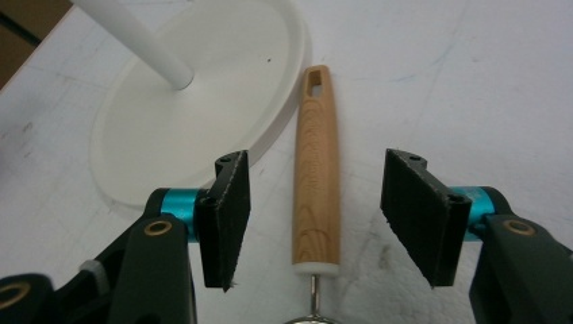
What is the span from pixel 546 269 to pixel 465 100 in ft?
0.364

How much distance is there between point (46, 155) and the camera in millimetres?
301

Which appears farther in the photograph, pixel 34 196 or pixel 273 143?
pixel 34 196

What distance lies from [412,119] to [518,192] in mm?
56

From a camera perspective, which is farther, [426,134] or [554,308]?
[426,134]

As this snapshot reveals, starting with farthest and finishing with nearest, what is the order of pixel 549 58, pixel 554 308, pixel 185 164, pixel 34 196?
pixel 34 196
pixel 185 164
pixel 549 58
pixel 554 308

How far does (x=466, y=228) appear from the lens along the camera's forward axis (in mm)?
72

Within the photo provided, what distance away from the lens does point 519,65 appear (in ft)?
0.461

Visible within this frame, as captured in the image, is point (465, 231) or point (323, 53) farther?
point (323, 53)

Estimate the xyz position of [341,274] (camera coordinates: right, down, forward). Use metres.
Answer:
(0.025, 0.051, 0.133)

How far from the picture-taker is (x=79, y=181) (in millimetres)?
255

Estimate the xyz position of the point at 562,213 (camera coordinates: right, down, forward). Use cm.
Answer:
(10.4, 2.0, 11.0)

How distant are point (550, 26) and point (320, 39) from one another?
12.3 centimetres

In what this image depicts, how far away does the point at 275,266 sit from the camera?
14.7cm

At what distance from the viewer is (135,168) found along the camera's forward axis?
0.686 feet

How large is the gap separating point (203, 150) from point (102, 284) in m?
0.128

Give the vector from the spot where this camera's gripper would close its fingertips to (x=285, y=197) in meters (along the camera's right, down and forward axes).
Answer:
(-0.009, 0.013, 0.050)

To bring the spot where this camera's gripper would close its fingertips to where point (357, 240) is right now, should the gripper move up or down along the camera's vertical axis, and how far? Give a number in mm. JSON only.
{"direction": "down", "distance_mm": 30}

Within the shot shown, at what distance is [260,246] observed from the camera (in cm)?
15.5

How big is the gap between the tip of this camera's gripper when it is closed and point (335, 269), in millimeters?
46

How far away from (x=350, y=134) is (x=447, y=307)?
3.59 inches

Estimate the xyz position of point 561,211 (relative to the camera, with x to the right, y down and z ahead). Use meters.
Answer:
(0.104, 0.019, 0.110)

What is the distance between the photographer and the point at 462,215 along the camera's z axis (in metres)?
0.068

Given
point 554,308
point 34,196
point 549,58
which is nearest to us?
point 554,308

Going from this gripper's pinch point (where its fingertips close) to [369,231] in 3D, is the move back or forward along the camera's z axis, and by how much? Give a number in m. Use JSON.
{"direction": "forward", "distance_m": 0.023}

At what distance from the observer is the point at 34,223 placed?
0.255 metres

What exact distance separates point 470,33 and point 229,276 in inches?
6.83
